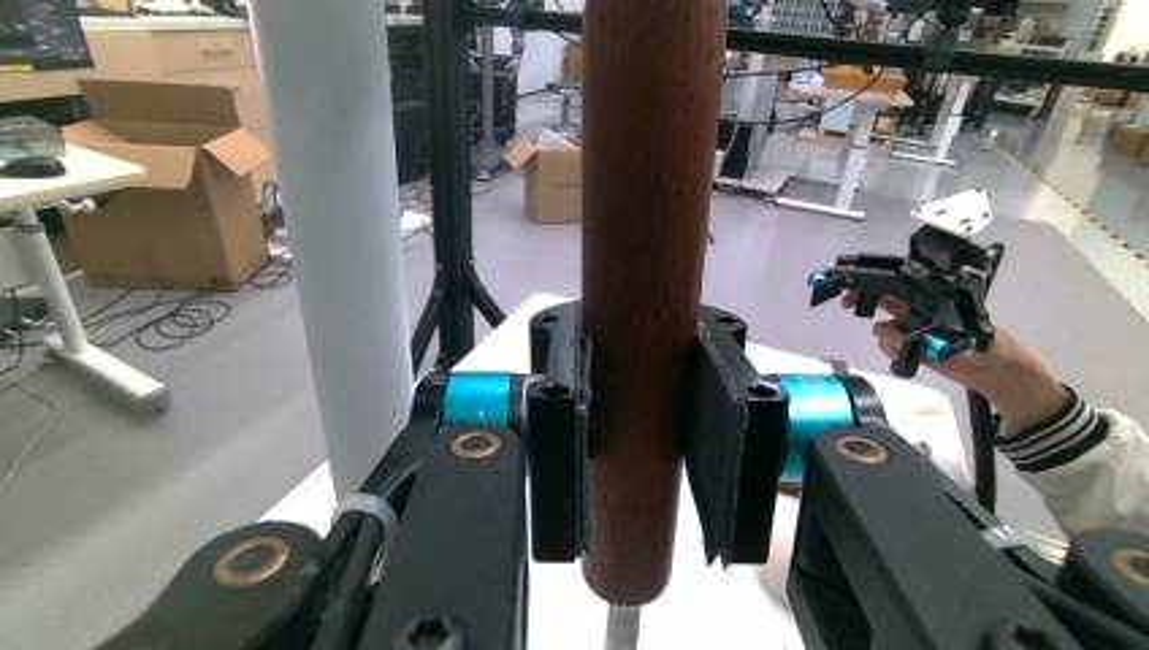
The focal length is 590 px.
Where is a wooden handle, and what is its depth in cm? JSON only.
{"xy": [651, 39], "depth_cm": 7.8}
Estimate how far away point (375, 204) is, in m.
0.10
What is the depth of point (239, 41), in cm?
258.5
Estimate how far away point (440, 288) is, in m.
1.65
